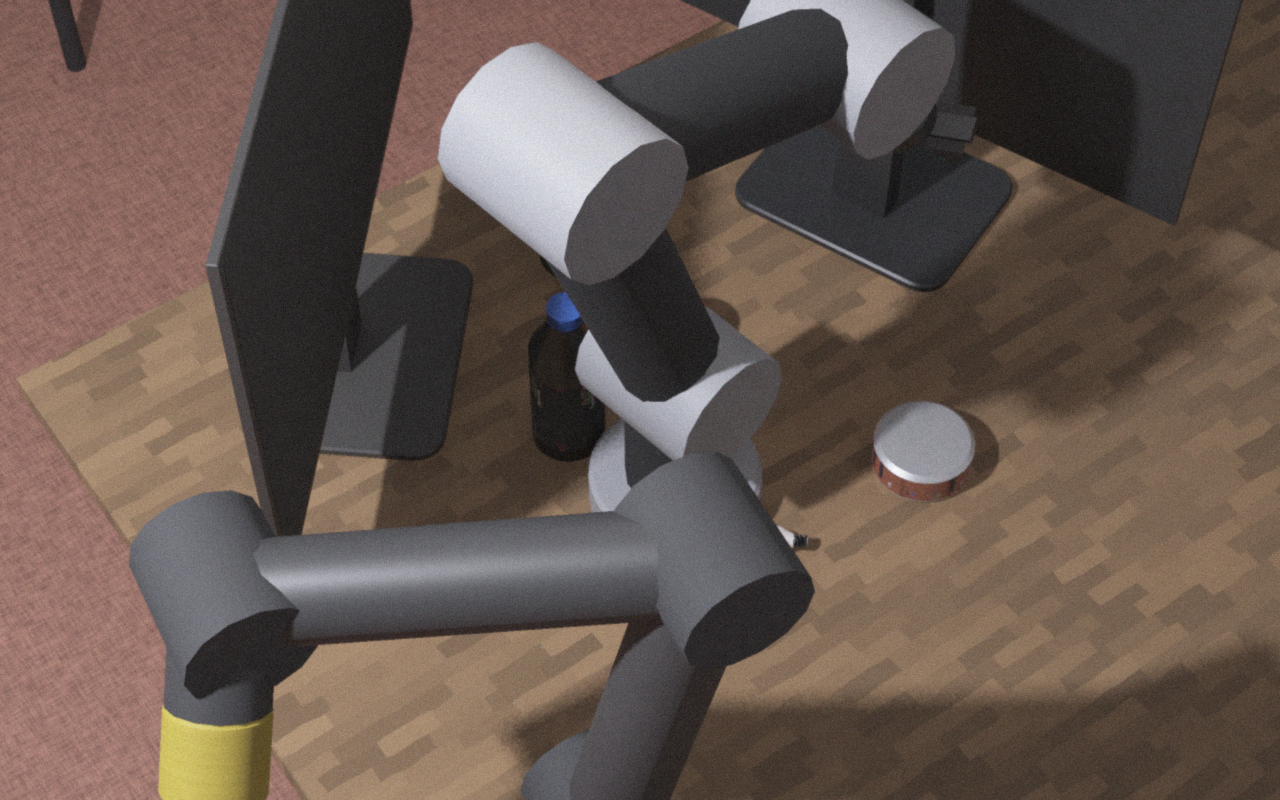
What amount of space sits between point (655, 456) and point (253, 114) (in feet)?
1.52

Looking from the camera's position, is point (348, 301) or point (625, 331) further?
point (348, 301)

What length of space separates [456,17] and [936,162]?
4.245ft

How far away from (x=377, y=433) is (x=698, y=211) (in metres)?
0.38

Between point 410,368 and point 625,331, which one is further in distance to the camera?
point 410,368

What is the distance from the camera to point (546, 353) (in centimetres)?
182.1

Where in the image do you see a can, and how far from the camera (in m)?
[922, 451], 1.884 m

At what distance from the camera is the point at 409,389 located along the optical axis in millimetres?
1951

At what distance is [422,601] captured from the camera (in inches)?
52.01

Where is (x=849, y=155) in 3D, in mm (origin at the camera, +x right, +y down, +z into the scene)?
(189, -220, 2038)

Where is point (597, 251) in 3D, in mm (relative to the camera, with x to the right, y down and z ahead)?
(-27, -94, 1435)

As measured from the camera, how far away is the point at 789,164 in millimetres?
2111

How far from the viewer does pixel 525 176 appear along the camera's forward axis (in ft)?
4.62

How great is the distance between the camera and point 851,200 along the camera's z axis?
6.827 ft

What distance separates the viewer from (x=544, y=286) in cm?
203.4

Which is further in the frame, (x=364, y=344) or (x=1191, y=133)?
(x=364, y=344)

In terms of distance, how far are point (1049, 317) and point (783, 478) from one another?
0.985ft

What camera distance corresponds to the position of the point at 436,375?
6.432ft
